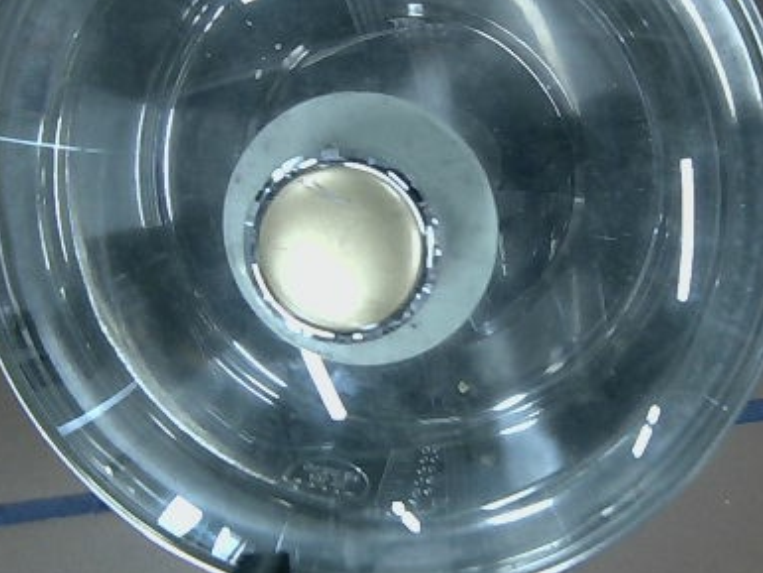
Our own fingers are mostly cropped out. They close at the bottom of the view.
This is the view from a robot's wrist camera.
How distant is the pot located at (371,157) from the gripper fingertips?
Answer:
4.1in.
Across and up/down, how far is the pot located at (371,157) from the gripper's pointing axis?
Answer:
Left: 1.6in, up: 2.7in.
